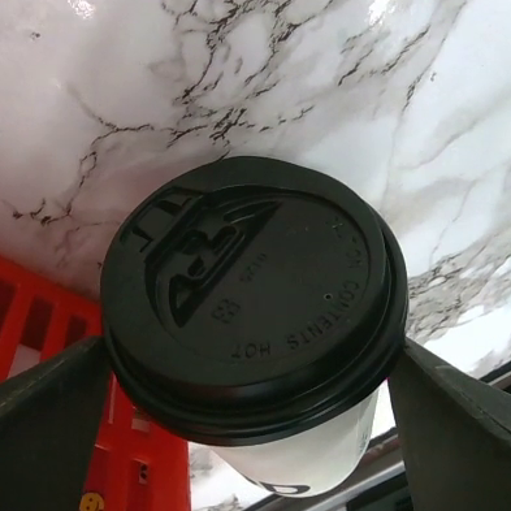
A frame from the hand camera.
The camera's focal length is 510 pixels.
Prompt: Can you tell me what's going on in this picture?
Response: A gripper's two dark jaws are on either side of a white cup with a black lid, over a white marble-patterned surface with a red slotted plastic item nearby.

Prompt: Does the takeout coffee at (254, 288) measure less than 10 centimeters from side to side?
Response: Yes

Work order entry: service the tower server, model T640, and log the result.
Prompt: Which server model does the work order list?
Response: The work order lists model T640.

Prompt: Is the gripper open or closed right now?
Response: Open, around the cup

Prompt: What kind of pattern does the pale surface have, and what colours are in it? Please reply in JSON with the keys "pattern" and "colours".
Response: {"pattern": "marble veining", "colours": ["white", "grey", "black"]}

